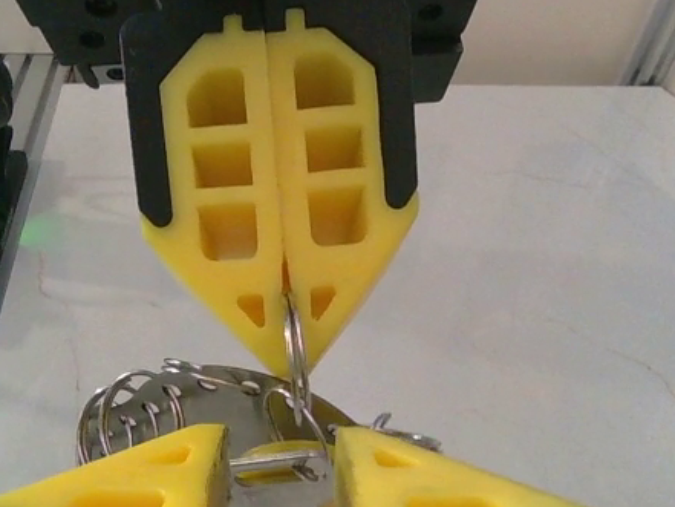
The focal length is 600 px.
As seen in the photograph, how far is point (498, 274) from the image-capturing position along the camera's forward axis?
0.455m

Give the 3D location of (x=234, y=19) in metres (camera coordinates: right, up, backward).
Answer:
(-0.019, 0.043, -0.107)

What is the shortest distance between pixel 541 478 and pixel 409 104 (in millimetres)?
282

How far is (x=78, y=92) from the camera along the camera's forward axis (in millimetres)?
576

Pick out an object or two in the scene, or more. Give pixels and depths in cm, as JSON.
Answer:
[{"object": "keys", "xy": [280, 466], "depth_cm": 11.1}]

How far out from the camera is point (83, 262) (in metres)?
0.399

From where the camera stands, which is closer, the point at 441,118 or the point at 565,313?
the point at 565,313

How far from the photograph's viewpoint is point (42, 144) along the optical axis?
50.2 cm

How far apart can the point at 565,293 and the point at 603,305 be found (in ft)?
0.086

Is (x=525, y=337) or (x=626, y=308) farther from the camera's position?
(x=626, y=308)

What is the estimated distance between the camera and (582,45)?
2.567 ft

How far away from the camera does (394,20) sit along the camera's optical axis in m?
0.110

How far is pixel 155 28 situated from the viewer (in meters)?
0.104

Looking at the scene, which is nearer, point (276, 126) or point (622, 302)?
point (276, 126)

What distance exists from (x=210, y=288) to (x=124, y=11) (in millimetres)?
65

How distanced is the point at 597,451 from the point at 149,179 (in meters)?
0.328

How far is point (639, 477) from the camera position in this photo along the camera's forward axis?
0.343 m

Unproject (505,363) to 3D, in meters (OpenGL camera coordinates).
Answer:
(0.104, -0.069, -0.391)
